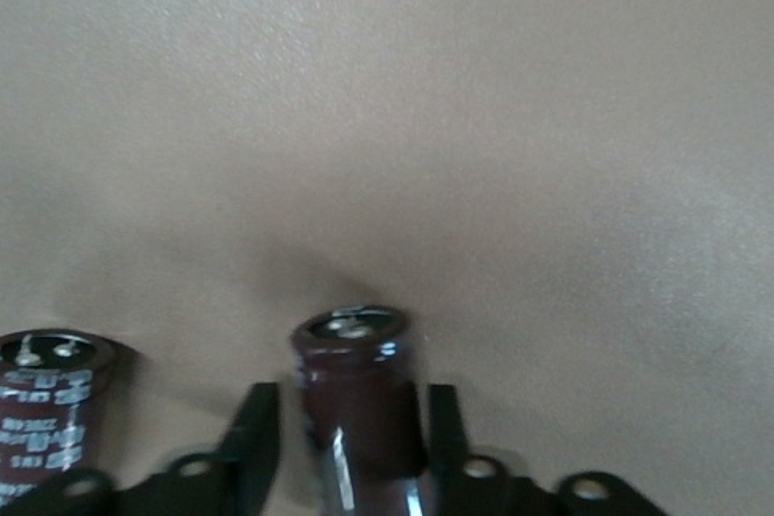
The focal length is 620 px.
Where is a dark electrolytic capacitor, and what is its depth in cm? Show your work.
Location: (355, 350)
Endpoints: (314, 452), (421, 435)
Apparent size = √((421 - 314)² + (452 - 435)²) = 108 px
Physical size ≈ 2.5 cm
Depth = focal length · physical size / apparent size = 620 · 2.5 / 108 = 14.4 cm
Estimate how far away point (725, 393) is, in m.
0.170
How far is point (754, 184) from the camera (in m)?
0.162
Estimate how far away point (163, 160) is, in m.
0.159
